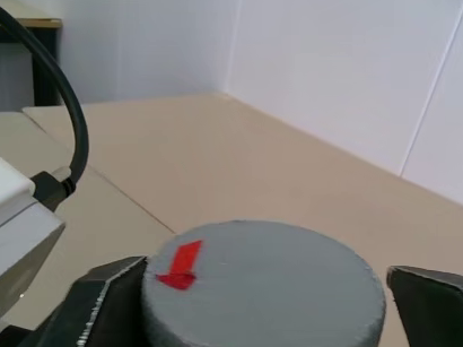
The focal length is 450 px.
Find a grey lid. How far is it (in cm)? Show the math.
Pixel: (277, 321)
Edges: (144, 300), (382, 322)
Size in the image = sqrt((382 - 144)^2 + (322 - 300)^2) = 239 px
Physical size: about 4.2 cm
Depth = focal length * physical size / size in the image = 450 * 4.2 / 239 = 7.9 cm
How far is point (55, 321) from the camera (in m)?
0.07
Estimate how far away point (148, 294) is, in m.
0.08
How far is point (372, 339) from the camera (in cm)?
7.5
